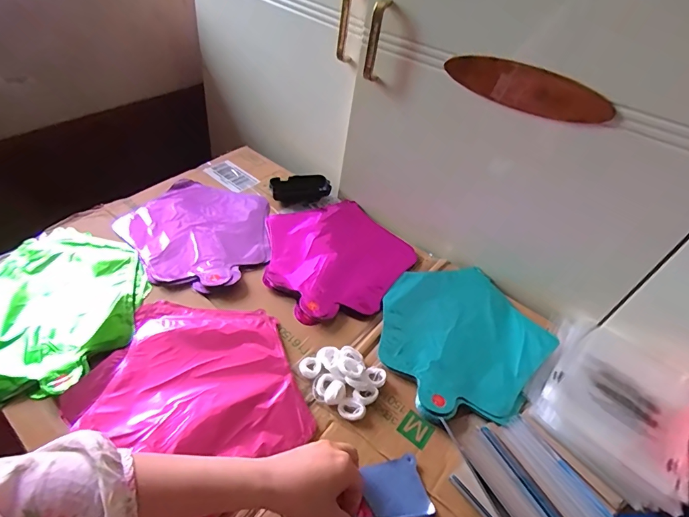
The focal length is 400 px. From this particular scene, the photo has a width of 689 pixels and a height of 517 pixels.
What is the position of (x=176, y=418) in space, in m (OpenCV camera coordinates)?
(-0.184, 0.174, 0.424)

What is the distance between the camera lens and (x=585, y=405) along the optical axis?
1.627 feet

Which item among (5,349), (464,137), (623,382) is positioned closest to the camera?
(5,349)

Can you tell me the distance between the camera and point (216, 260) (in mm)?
594

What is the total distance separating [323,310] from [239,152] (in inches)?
18.57

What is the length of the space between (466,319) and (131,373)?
447 mm

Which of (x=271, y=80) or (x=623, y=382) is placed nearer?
(x=623, y=382)

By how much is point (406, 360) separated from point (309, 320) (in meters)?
0.14

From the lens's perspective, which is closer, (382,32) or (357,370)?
(357,370)

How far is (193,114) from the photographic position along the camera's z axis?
1090 mm

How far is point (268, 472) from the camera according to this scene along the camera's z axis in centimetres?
33.1

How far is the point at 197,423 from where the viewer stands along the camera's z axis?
0.42 m

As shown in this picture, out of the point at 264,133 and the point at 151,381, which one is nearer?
the point at 151,381

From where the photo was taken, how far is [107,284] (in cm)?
53.3

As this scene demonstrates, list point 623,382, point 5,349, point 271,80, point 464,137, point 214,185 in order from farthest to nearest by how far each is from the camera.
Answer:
point 271,80, point 214,185, point 464,137, point 623,382, point 5,349

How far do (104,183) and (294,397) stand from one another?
34.16 inches

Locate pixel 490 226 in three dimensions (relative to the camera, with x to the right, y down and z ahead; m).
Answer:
(0.233, -0.051, 0.682)

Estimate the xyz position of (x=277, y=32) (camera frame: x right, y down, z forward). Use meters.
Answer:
(-0.185, -0.612, 1.085)

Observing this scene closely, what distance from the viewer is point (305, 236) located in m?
0.67

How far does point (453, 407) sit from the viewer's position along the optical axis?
0.48 m

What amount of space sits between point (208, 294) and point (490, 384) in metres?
0.39

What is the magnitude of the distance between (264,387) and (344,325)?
0.14m

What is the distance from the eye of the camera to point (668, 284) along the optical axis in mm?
603
